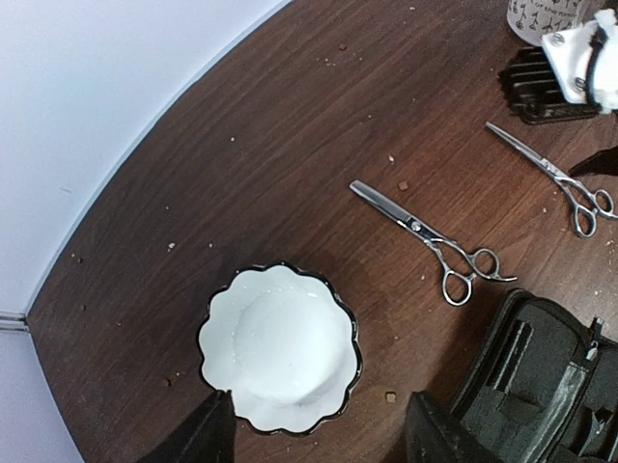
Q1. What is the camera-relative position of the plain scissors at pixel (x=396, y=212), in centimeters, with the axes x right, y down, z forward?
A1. (6.9, -2.5, 27.9)

